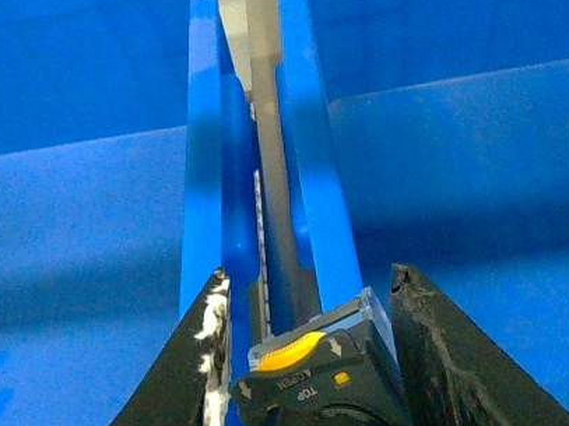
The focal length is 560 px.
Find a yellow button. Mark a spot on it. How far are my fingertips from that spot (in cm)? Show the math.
Where the fingertips would meet: at (315, 290), depth: about 10.0 cm
Yellow button: at (281, 358), depth: about 9.2 cm
Ahead = object depth - fingertip depth = 9.2 - 10.0 = -0.8 cm
Right of the fingertips: about -0.6 cm
Down from the fingertips: about 0.9 cm
Distance = sqrt(ahead^2 + right^2 + down^2) = sqrt((-0.8)^2 + (-0.6)^2 + 0.9^2) = 1.3 cm
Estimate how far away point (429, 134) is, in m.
0.415
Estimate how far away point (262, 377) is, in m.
0.089
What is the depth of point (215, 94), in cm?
26.2
